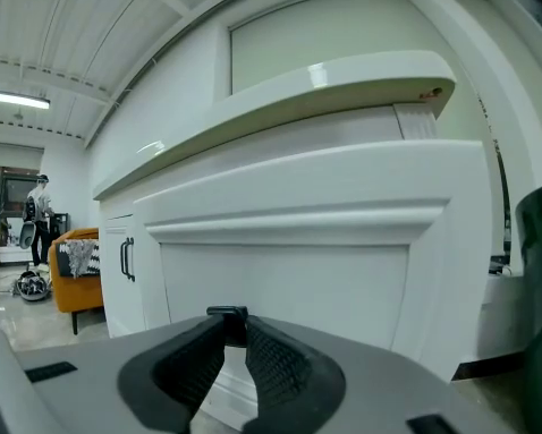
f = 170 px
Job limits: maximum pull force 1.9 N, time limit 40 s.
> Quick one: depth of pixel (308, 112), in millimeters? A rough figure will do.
207
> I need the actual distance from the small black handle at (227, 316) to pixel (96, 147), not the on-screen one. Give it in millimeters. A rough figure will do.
3971
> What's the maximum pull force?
1.9 N
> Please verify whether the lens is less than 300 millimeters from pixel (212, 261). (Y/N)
Y
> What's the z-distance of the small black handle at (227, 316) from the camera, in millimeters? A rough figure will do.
103
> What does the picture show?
A dark gripper is at the front of a white drawer in a bright room, with an orange chair and a person in the background.
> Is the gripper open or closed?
Closed or nearly closed
